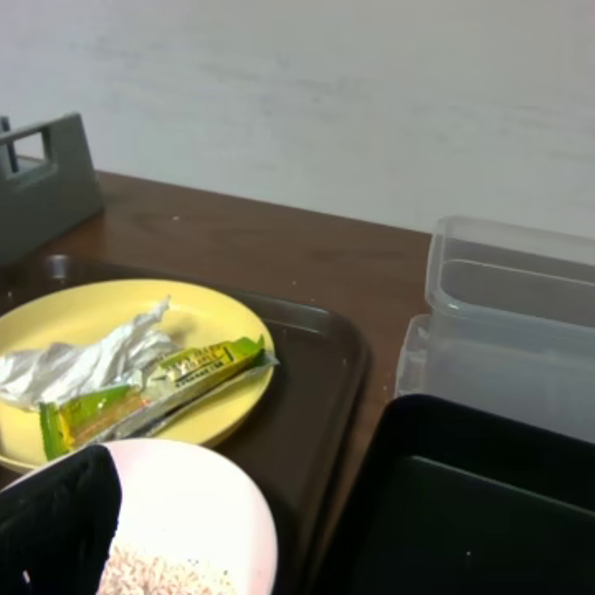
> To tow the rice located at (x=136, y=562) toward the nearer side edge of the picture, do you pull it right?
no
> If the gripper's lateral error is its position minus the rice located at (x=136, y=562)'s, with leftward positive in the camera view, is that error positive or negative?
negative
